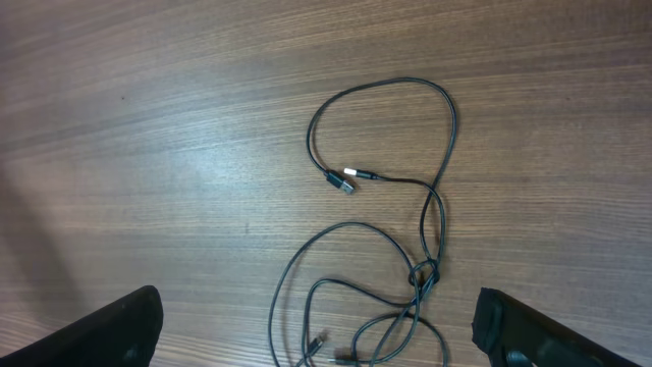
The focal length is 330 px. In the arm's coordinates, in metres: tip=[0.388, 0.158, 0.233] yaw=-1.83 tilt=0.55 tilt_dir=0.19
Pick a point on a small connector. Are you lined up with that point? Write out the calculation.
Small connector: pixel (333, 177)
Going straight down, the gripper lands at: (387, 232)
Error right in the picture ≈ -0.053 m
Error up in the picture ≈ 0.055 m
Picture right, in the arm's axes = (cos(yaw), sin(yaw)) = (cos(-1.83), sin(-1.83)) = (-0.256, -0.967)
Picture up, in the arm's axes = (-sin(yaw), cos(yaw)) = (0.967, -0.256)
Move = error right × picture right + error up × picture up = -0.053 × (-0.256, -0.967) + 0.055 × (0.967, -0.256) = (0.067, 0.037) m
Target = tip + move = (0.388, 0.158) + (0.067, 0.037) = (0.455, 0.195) m
Length of the move = √(0.067² + 0.037²) = 0.077 m
Lined up (within 0.02 m)? 0.077 ≥ 0.02, so no
